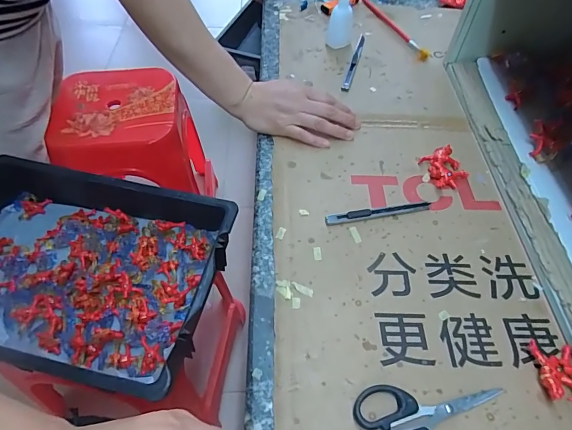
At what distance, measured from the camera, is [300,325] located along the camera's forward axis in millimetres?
362

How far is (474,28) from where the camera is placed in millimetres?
575

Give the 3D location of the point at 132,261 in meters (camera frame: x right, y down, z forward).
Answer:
(-0.254, 0.076, 0.641)

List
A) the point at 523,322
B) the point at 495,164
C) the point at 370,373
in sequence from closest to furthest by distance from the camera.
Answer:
the point at 370,373
the point at 523,322
the point at 495,164

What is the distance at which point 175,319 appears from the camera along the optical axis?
607mm

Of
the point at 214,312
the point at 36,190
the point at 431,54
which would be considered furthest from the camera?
the point at 214,312

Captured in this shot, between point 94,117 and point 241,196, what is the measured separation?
66.2 centimetres

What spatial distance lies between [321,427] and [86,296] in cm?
45.3

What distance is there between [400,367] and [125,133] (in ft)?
2.58

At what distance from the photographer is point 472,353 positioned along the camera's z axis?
0.36m

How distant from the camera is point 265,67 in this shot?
629 millimetres

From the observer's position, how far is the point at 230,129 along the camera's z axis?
1.52 meters

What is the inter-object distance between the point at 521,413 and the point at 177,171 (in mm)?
822

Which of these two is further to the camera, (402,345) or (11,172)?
(11,172)

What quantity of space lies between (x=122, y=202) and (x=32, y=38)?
380mm

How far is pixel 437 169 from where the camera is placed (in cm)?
47.6

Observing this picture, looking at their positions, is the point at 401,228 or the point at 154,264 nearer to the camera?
the point at 401,228

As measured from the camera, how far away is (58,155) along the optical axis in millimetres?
868

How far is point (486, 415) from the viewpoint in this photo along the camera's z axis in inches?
12.77

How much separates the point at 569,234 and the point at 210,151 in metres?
1.30

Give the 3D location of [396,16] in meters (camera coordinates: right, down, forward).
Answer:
(0.209, -0.374, 0.733)

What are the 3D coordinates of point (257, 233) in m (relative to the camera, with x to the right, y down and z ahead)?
(-0.032, 0.020, 0.435)

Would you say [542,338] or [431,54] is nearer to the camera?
[542,338]
